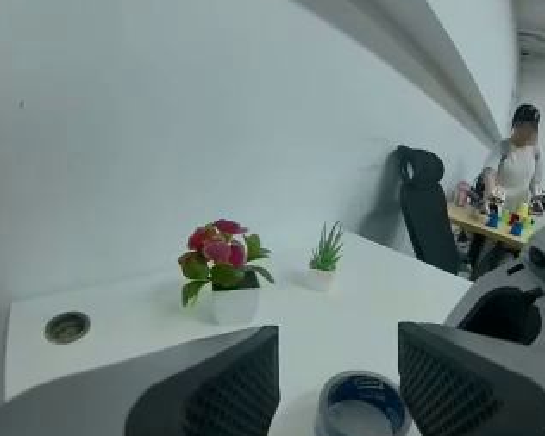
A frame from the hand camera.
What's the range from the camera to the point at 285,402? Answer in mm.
267 millimeters
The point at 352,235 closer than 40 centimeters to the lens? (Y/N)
N
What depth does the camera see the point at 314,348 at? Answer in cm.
34.7 centimeters
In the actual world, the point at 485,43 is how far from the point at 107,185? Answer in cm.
178.7 centimeters
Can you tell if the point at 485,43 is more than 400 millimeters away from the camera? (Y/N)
Y
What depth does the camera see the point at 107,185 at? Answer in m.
0.407 meters
